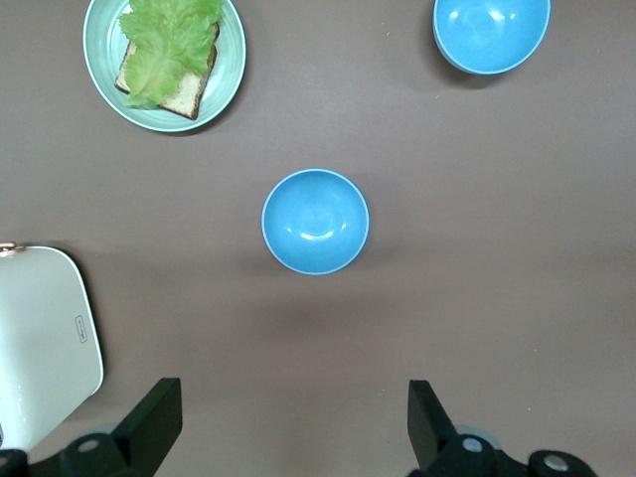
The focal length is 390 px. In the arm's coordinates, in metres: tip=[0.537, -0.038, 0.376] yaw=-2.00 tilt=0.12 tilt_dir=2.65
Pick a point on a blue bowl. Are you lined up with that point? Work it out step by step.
Blue bowl: at (314, 223)
Where the gripper would land: (315, 231)
Offset right in the picture ≈ -0.001 m
Offset up in the picture ≈ 0.012 m
Picture right, in the arm's axes = (cos(yaw), sin(yaw)) = (cos(-2.00), sin(-2.00)) = (-0.416, -0.909)
Picture up, in the arm's axes = (-sin(yaw), cos(yaw)) = (0.909, -0.416)
Move = offset right · picture right + offset up · picture up = -0.001 · (-0.416, -0.909) + 0.012 · (0.909, -0.416) = (0.011, -0.004) m
New position = tip + move = (0.537, -0.038) + (0.011, -0.004) = (0.548, -0.042) m
Length of the move = √(0.011² + (-0.004)²) = 0.012 m
Lined up (within 0.02 m)? 0.012 < 0.02, so yes
